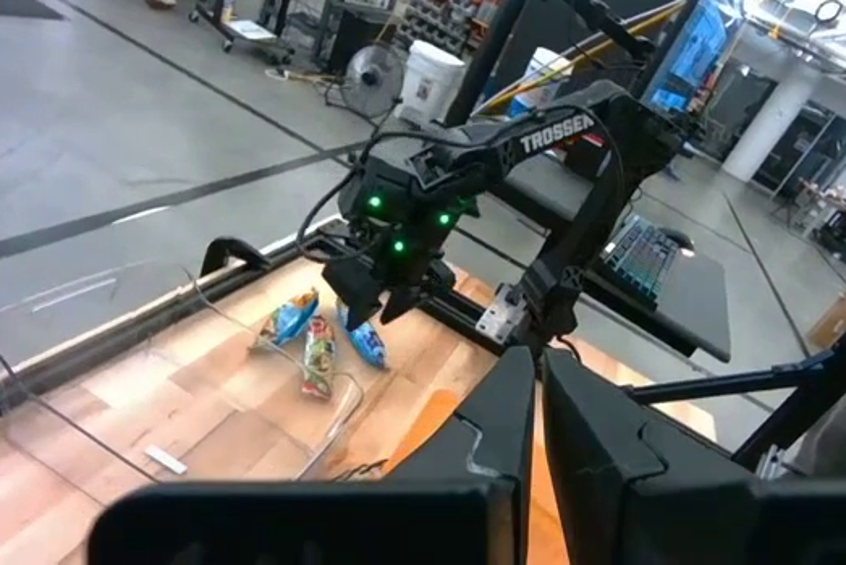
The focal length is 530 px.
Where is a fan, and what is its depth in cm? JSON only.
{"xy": [372, 84], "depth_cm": 377.7}
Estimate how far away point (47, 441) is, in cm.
42.7
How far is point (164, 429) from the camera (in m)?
0.477
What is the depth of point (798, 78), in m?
4.786
